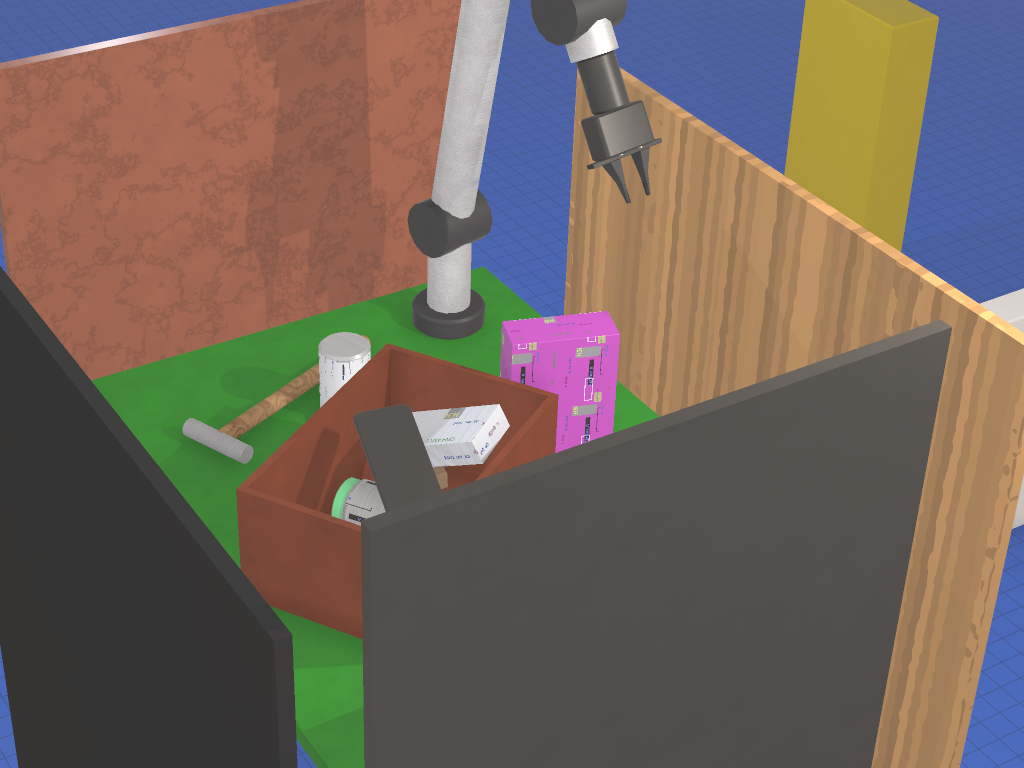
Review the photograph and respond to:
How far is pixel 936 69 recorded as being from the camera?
19.404 ft

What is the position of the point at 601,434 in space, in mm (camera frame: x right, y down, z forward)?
(124, 70, 2742)

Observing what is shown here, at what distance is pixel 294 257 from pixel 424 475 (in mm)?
699

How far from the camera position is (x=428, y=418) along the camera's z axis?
2632mm

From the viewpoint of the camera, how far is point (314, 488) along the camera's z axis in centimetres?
260.9

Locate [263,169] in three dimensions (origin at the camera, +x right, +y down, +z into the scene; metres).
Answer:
(-0.376, -0.324, 2.990)

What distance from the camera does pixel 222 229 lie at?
3004 mm

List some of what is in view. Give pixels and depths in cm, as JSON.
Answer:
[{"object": "hammer", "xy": [250, 419], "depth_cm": 281.3}]

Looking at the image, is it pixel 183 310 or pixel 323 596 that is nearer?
pixel 323 596

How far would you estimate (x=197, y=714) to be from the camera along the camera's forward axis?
7.394 feet

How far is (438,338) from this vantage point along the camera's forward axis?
9.991ft

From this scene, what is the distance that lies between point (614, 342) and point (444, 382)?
0.781 feet

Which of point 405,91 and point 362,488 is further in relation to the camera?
point 405,91

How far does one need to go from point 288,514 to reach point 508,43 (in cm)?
376.3

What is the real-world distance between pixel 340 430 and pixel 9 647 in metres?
0.758

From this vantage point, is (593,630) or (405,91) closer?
(593,630)

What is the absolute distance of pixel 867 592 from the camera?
2477mm

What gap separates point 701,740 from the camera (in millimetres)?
2440
